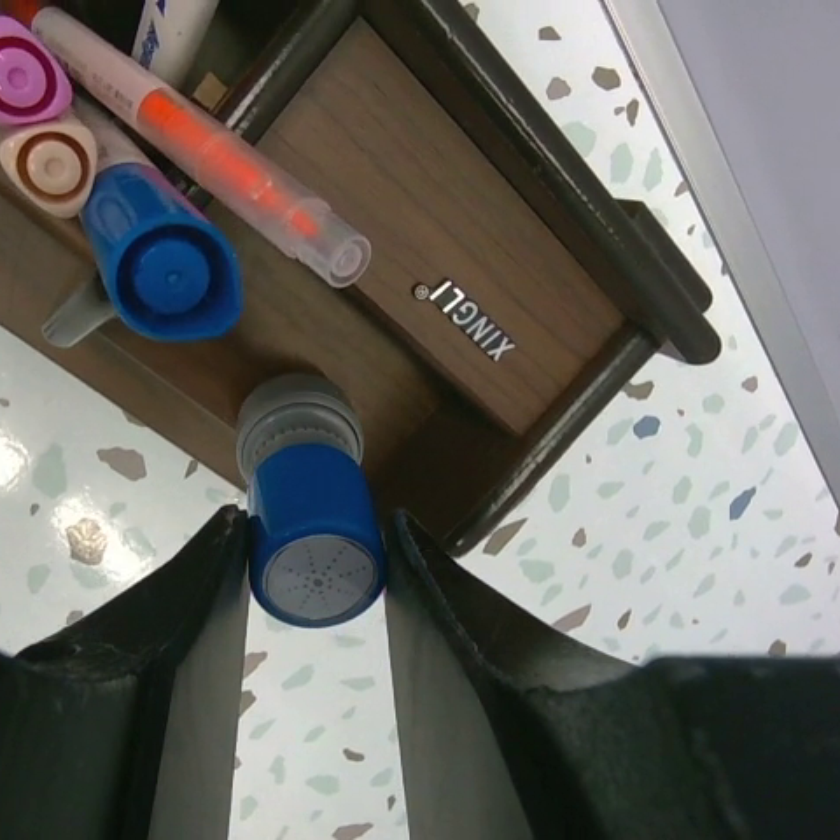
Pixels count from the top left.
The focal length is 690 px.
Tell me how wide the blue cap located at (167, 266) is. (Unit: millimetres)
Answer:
Approximately 15 mm.
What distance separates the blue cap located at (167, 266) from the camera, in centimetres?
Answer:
Approximately 8.0 cm.
